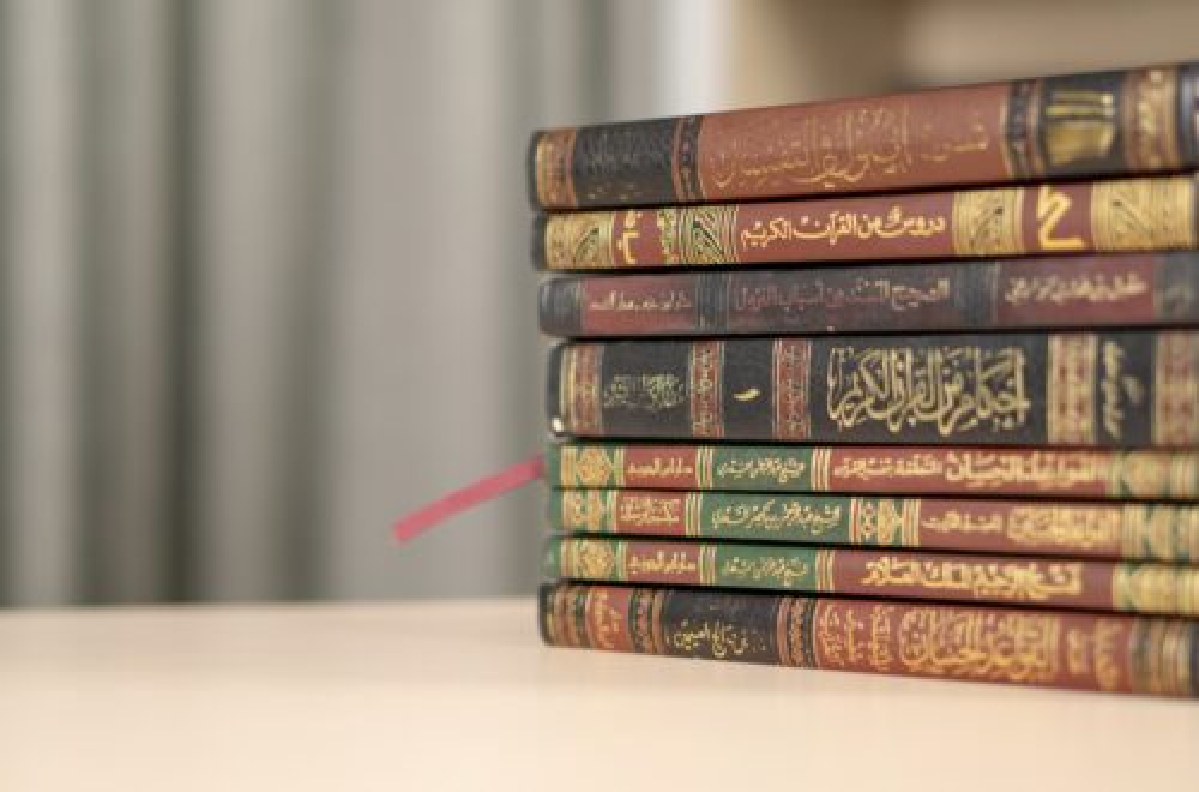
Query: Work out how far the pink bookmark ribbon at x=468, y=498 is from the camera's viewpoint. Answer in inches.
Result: Approximately 33.1 inches.
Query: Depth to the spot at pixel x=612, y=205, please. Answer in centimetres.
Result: Roughly 78.0 centimetres.
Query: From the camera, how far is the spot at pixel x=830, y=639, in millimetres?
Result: That's 739 millimetres.
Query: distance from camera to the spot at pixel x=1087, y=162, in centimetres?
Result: The spot at pixel x=1087, y=162 sits about 69.7 centimetres away.
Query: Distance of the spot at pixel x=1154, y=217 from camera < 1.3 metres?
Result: yes
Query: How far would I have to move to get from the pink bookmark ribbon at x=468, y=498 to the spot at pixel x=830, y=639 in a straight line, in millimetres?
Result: It's about 154 millimetres.
